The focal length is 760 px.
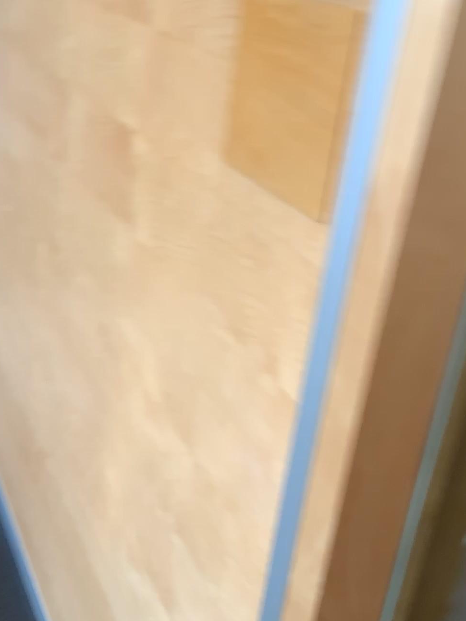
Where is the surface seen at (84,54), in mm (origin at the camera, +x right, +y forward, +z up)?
(-249, 1279, 428)

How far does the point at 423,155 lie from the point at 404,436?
0.27m

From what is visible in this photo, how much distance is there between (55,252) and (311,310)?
0.91 m

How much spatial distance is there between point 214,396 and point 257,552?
0.61 ft

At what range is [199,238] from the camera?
37.3 inches

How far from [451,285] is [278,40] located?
0.99 ft

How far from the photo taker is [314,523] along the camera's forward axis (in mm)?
753

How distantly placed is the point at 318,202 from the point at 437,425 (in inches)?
9.6

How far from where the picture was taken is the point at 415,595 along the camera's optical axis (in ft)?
2.98

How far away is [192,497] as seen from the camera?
103 cm

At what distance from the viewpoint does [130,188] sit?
1142mm

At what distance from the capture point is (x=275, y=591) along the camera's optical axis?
2.74 feet

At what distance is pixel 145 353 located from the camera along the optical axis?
44.6 inches

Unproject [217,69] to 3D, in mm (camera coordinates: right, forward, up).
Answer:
(-18, 894, 284)

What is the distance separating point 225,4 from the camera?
870mm

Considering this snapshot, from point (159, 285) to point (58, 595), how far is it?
2.97ft

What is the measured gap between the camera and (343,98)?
0.66 meters

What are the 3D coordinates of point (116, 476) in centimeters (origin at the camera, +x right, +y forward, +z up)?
(-20, 130, -28)

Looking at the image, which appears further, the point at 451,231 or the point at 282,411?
the point at 282,411
